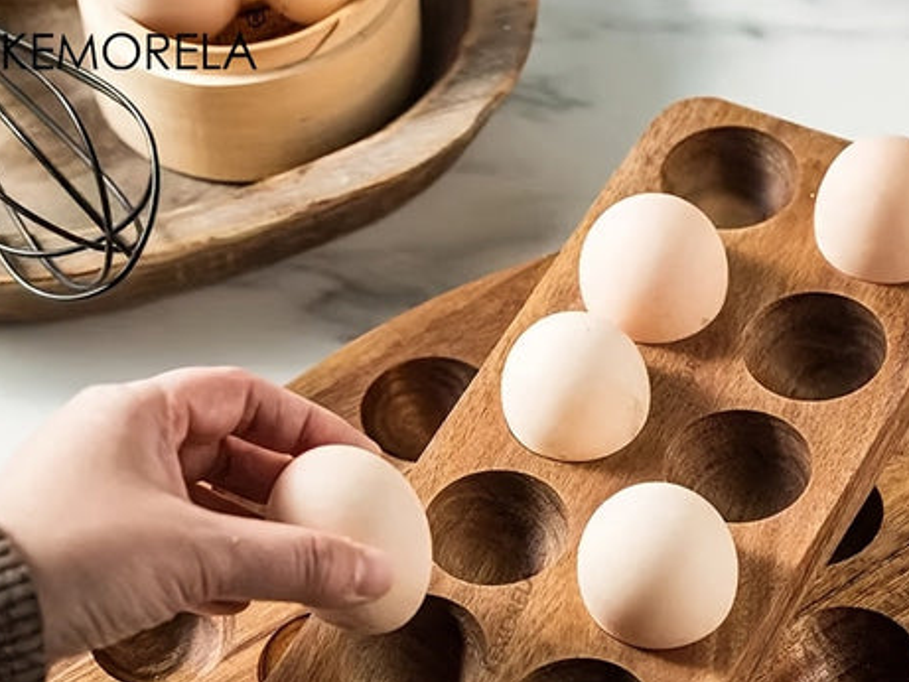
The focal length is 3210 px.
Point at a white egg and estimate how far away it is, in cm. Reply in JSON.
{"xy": [361, 519], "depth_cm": 85.4}
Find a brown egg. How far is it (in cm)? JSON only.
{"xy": [653, 269], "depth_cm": 93.7}
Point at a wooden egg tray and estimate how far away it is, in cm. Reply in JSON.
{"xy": [527, 606], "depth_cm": 89.3}
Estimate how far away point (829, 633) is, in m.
0.938
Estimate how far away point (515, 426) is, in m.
0.928
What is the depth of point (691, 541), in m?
0.866
